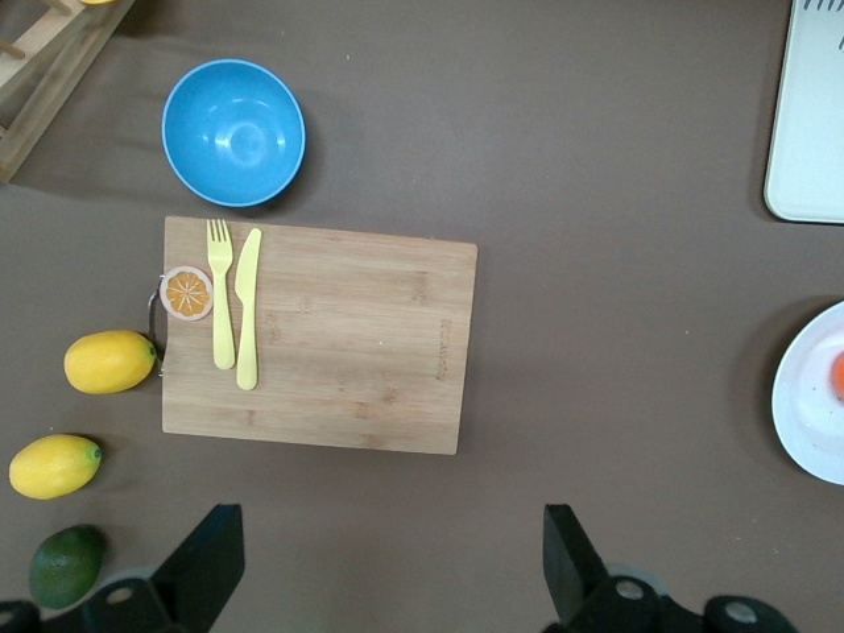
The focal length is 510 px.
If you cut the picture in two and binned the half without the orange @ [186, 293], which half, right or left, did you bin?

right

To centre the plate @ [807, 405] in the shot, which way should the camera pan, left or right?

right

